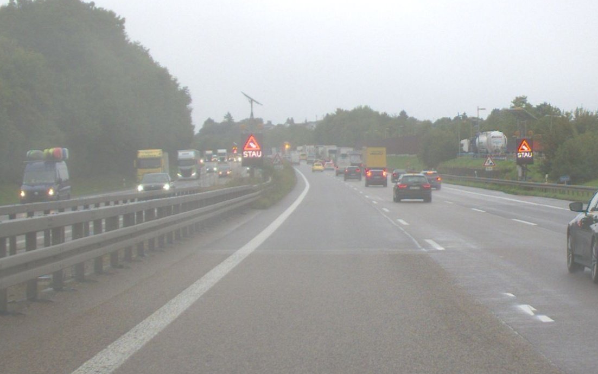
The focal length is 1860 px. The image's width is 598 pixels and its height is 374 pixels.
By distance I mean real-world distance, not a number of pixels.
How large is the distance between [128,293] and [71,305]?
2055 mm

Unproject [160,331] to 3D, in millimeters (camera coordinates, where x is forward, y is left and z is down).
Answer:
(18086, 1343, 1393)

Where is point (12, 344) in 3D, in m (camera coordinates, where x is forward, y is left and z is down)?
(16.78, 2.57, 1.40)

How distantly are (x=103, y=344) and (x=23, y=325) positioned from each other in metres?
2.44

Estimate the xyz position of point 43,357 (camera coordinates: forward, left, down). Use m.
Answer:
(15.54, 2.13, 1.41)

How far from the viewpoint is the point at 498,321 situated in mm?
19485

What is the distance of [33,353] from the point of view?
631 inches

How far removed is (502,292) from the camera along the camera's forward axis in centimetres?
2411

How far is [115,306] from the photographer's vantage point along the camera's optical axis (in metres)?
21.4

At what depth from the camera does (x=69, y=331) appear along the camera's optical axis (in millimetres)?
18093

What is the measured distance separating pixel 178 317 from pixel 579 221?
6019 millimetres

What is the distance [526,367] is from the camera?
14.7m

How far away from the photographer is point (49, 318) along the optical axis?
64.7 ft

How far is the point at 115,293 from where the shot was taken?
23464 millimetres

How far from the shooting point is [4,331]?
18.0m
